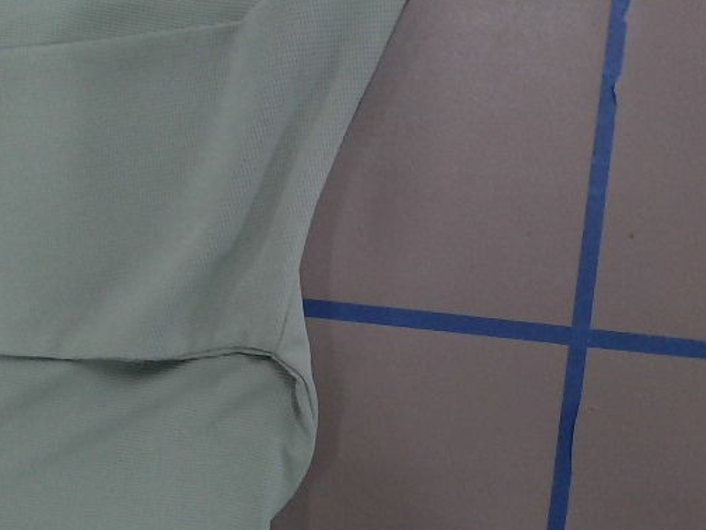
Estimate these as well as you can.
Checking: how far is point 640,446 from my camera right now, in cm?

34.2 cm, roughly.

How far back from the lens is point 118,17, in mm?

I'd say 345 mm.

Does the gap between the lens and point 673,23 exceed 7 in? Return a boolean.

True

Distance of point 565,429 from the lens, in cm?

Roughly 34.1 cm from the viewpoint.

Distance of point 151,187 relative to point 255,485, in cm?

Best guess: 16.6 cm.

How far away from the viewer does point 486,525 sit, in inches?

Its depth is about 13.4 in.

